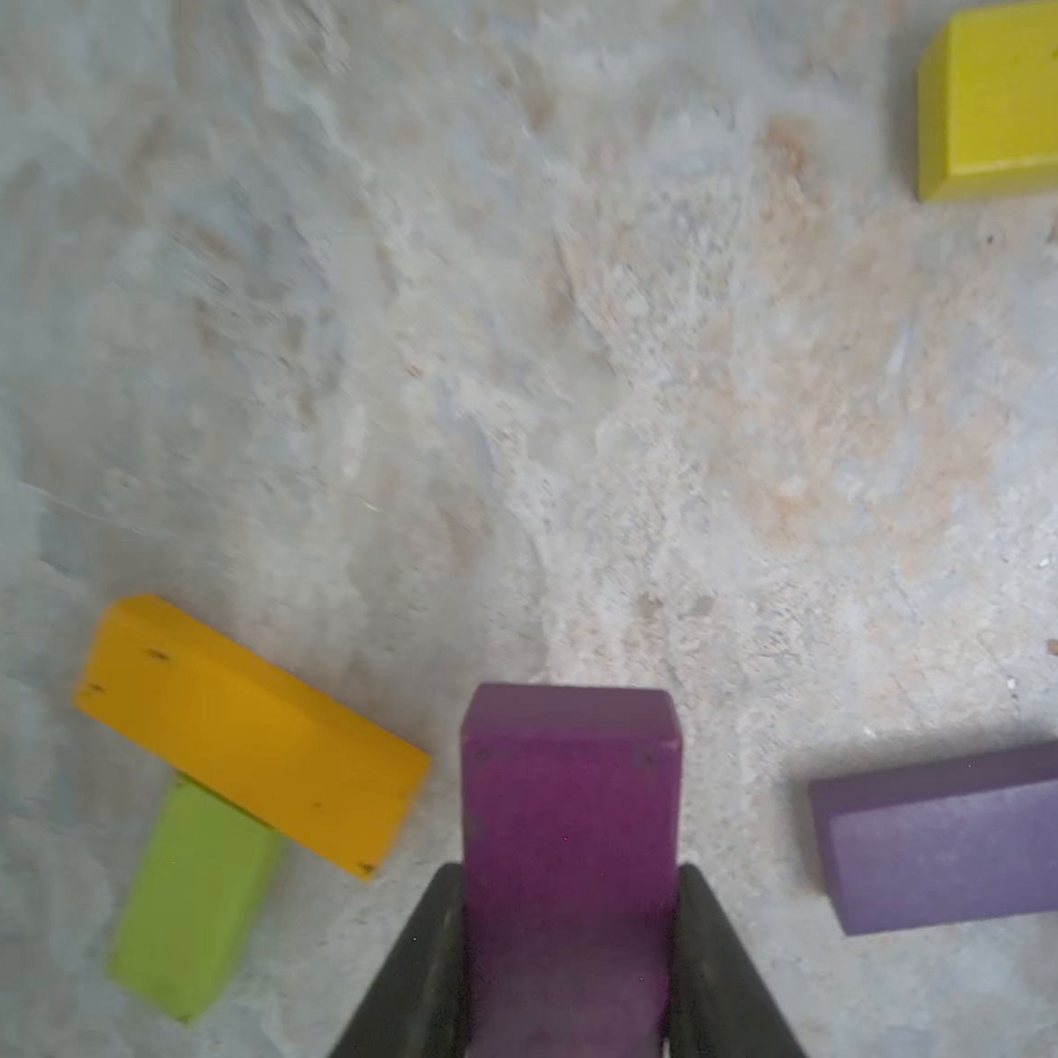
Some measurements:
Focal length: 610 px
Q: What's the camera's distance to the lime green block at <210, 859>?
(1) 20 mm
(2) 153 mm
(3) 39 mm
(4) 77 mm
A: 2
Q: What's the camera's distance to the orange block at <325, 776>?
(1) 147 mm
(2) 226 mm
(3) 349 mm
A: 1
Q: What's the camera's distance to the dark purple block at <978, 837>?
(1) 132 mm
(2) 239 mm
A: 1
Q: Measured side to side, is the lime green block at <210, 859> larger than 70 mm?
(1) No
(2) Yes
A: 1
Q: Give the true size of the orange block at <325, 776> along its longest axis.
(1) 153 mm
(2) 48 mm
(3) 86 mm
(4) 27 mm
A: 3
Q: What distance is there between the orange block at <325, 776> and the dark purple block at <978, 837>?
(1) 268 mm
(2) 149 mm
A: 2
